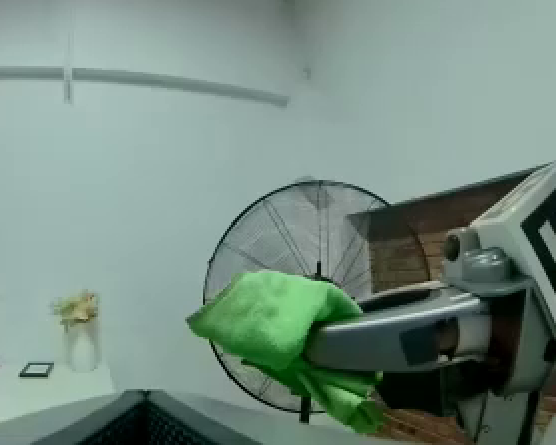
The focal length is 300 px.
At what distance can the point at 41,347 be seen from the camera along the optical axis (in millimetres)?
892

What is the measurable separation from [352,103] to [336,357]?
1739 millimetres

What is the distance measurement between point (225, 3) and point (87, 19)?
896mm

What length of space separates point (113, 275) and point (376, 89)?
1.559 meters

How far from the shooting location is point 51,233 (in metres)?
1.003

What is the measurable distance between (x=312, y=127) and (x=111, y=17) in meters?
1.312

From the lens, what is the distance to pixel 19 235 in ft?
3.013

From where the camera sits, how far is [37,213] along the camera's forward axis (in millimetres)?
980

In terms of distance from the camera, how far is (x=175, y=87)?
4.880 feet

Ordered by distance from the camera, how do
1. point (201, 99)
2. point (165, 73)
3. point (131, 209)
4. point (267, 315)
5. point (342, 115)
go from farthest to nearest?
point (342, 115), point (201, 99), point (165, 73), point (131, 209), point (267, 315)

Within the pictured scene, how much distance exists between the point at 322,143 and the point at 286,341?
1.805 m

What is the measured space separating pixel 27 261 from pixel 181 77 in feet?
3.918

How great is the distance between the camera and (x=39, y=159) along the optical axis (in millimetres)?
1020

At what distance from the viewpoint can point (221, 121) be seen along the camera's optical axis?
5.282 feet

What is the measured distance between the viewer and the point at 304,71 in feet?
6.546

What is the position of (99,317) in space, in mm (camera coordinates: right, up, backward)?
(-715, -404, -1064)

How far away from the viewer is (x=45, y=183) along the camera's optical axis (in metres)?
1.021

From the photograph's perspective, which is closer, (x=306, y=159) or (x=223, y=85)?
(x=223, y=85)

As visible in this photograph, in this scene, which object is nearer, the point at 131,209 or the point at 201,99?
the point at 131,209

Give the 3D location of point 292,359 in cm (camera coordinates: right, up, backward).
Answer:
(1.2, -7.7, -17.1)

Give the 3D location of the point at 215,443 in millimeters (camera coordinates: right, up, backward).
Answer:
(-11, -56, -66)

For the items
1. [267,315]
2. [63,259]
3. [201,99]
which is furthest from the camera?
[201,99]
